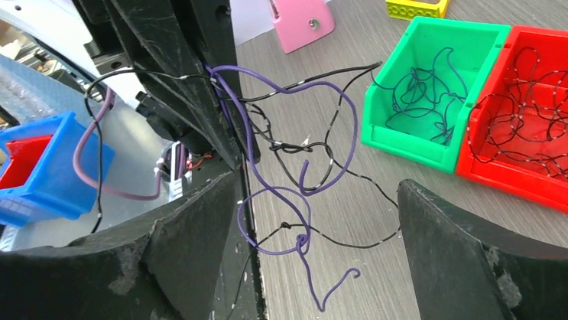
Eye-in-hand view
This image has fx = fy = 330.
Query: Is the red bin at (530,182) closer to the image's right edge than to its left edge?
Result: yes
Query: Which half of a mirrored copy of this photo contains the part of the green bin at (408,150), right or left?
Result: left
Query: Dragging the green bin at (408,150) to the right in the image: away from the centre or toward the centre?
Result: away from the centre
Query: Does a rightward nudge carry the red bin at (530,182) toward the centre or away from the centre of the image?
Result: away from the centre
